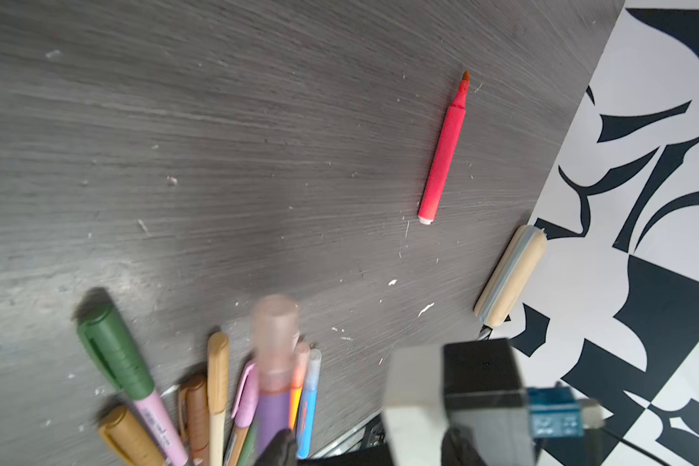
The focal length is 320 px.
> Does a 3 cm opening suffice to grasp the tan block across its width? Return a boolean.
false
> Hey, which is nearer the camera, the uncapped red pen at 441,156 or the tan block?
the uncapped red pen
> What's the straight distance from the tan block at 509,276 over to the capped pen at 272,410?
43.3 cm
